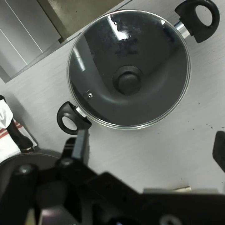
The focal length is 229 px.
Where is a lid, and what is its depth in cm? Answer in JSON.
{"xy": [100, 66], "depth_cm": 47.1}
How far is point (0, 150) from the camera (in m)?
0.69
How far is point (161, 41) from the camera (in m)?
0.43
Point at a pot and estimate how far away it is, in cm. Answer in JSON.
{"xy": [199, 23], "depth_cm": 40.7}
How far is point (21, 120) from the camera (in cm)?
65.2
